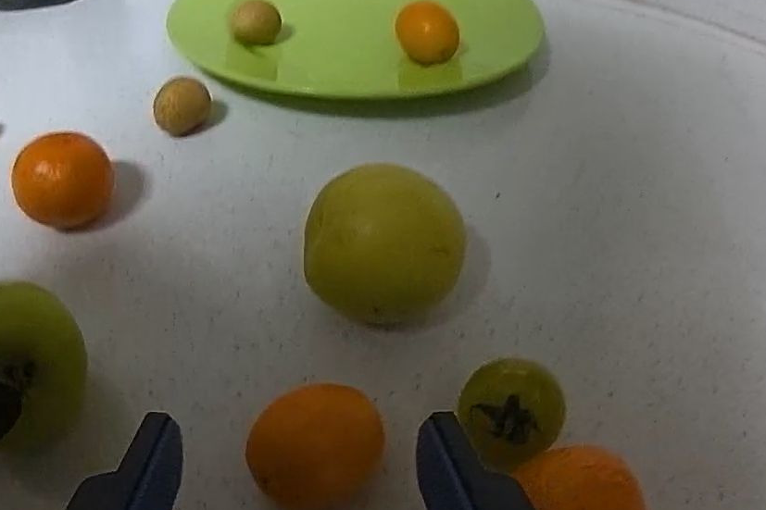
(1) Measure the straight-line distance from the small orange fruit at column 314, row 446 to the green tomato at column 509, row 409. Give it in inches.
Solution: approximately 2 in
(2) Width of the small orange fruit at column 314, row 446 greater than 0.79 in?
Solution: yes
